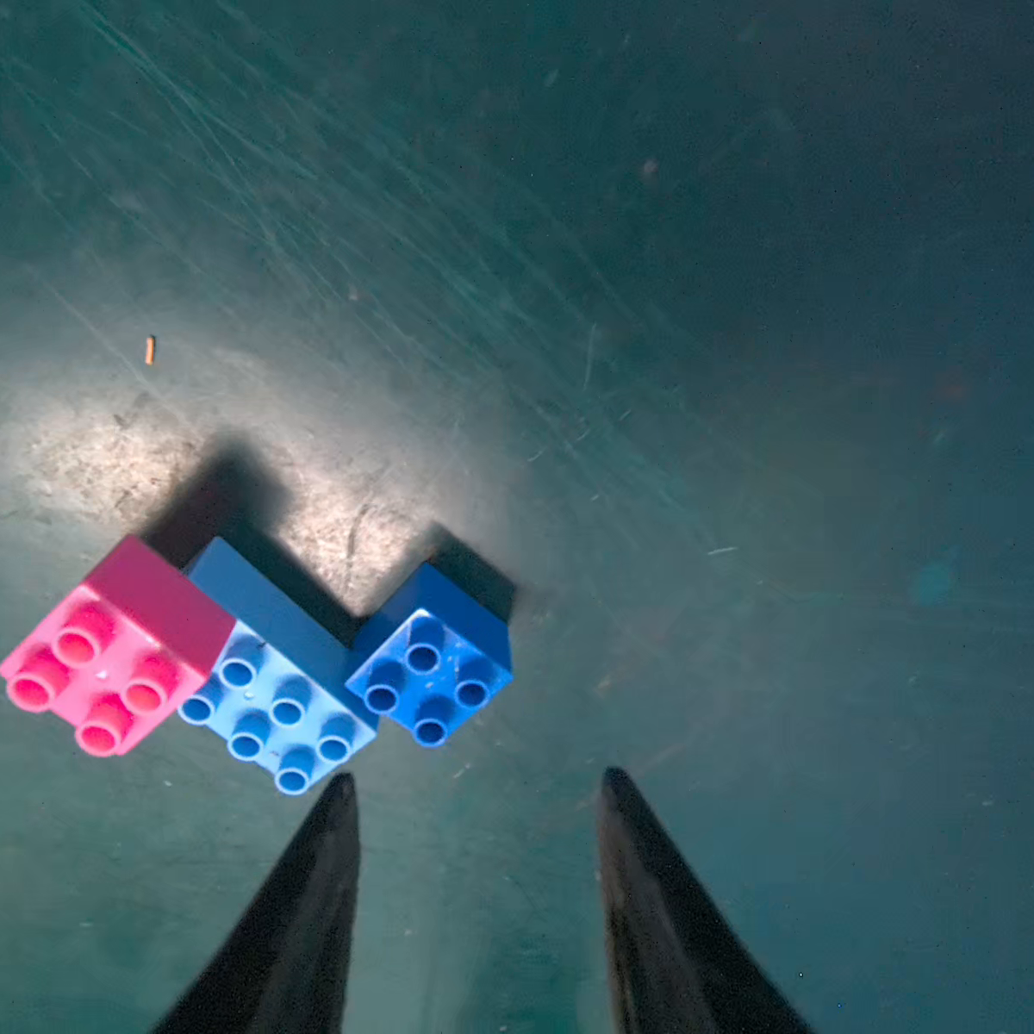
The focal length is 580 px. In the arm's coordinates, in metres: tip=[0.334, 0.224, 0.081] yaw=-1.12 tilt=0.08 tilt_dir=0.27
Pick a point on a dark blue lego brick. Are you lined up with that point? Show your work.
Dark blue lego brick: pixel (433, 648)
Going straight down, the gripper lands at: (478, 626)
Offset right in the image ≈ -0.012 m
Offset up in the image ≈ -0.002 m
Image right, in the arm's axes = (cos(yaw), sin(yaw)) = (cos(-1.12), sin(-1.12)) = (0.436, -0.900)
Image up, in the arm's axes = (-sin(yaw), cos(yaw)) = (0.900, 0.436)
Move = offset right · image right + offset up · image up = -0.012 · (0.436, -0.900) + (-0.002) · (0.900, 0.436) = (-0.007, 0.010) m
Goal = tip + move = (0.334, 0.224) + (-0.007, 0.010) = (0.327, 0.234) m
Length of the move = √((-0.007)² + 0.010²) = 0.012 m
Lined up (within 0.02 m)? 0.012 < 0.02, so yes
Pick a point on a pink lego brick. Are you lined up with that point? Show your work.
Pink lego brick: pixel (123, 651)
Going straight down, the gripper lands at: (478, 626)
Offset right in the image ≈ -0.074 m
Offset up in the image ≈ 0.012 m (as if seen from straight overhead; perspective puts the point's pixel below the landing spot)
Image right, in the arm's axes = (cos(yaw), sin(yaw)) = (cos(-1.12), sin(-1.12)) = (0.436, -0.900)
Image up, in the arm's axes = (-sin(yaw), cos(yaw)) = (0.900, 0.436)
Move = offset right · image right + offset up · image up = -0.074 · (0.436, -0.900) + 0.012 · (0.900, 0.436) = (-0.021, 0.072) m
Goal = tip + move = (0.334, 0.224) + (-0.021, 0.072) = (0.313, 0.296) m
Length of the move = √((-0.021)² + 0.072²) = 0.075 m
Lined up (within 0.02 m)? 0.075 ≥ 0.02, so no
